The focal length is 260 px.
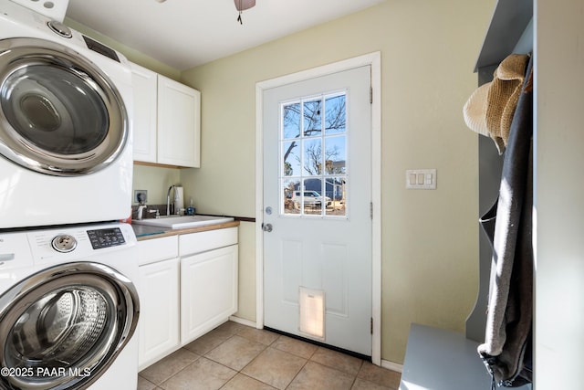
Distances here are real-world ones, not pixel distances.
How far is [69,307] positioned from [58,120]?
2.75 feet

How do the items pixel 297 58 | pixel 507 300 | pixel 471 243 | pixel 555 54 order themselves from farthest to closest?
pixel 297 58 > pixel 471 243 > pixel 507 300 > pixel 555 54

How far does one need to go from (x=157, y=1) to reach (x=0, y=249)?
1.64 metres

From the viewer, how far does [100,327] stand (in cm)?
120

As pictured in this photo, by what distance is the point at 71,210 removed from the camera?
44.6 inches

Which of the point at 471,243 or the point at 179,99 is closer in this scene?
the point at 471,243

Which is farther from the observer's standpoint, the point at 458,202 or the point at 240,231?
the point at 240,231

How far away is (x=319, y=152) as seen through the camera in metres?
1.93

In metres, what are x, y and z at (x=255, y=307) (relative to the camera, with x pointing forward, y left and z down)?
(2.20, 0.31, 0.95)

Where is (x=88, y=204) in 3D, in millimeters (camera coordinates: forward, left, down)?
(1186, 935, 42)

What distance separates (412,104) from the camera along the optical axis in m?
1.62

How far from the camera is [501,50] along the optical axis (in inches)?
41.7

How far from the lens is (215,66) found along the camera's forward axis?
2422mm

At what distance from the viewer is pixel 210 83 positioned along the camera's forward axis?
2.46 metres

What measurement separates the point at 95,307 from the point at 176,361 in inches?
33.5

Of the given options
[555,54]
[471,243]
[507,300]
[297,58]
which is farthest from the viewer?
[297,58]

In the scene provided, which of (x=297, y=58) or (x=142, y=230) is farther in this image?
(x=297, y=58)

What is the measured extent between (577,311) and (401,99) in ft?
4.72

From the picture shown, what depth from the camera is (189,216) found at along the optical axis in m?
2.42

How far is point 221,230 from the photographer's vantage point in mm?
2121

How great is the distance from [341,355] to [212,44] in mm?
2623

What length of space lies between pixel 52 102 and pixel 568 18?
1.73 metres

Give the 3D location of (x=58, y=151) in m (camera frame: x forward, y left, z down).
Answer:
(1.12, 1.01, -0.19)
